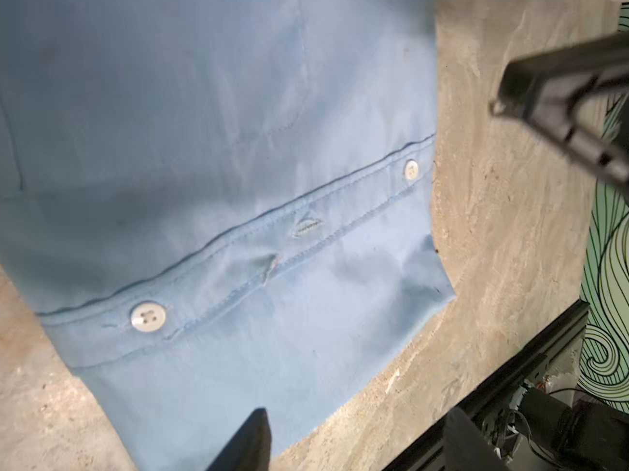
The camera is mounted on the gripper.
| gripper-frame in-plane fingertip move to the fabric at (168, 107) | 6.5 cm to the left and 7.4 cm up. |
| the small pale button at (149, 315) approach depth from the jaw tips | 3.9 cm. |
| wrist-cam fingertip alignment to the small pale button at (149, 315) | 8.0 cm to the left and 0.5 cm up. |
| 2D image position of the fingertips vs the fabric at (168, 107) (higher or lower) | Lower. |
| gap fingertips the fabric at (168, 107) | 11.5 cm. |
